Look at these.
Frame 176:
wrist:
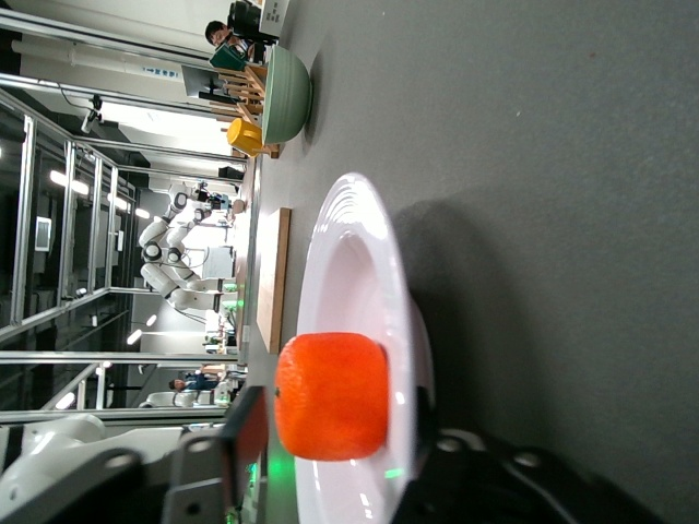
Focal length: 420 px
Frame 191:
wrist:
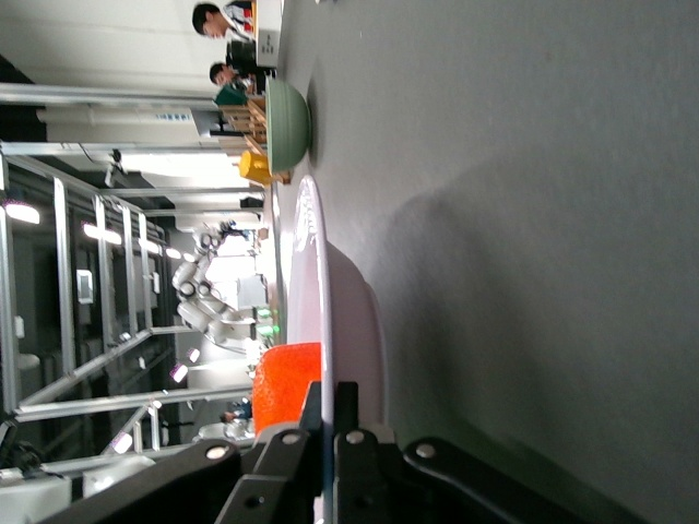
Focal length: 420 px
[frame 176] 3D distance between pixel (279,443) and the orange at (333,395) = 47.7 cm
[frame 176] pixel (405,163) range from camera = 24.0 cm
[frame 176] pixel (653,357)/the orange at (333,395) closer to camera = pixel (653,357)
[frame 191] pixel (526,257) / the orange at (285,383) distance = 11.8 cm
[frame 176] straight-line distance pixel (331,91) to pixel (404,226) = 28.1 cm
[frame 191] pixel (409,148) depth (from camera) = 22.2 cm
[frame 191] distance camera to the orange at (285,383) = 19.0 cm
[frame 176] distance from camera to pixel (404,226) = 23.4 cm
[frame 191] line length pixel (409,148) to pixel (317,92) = 34.0 cm
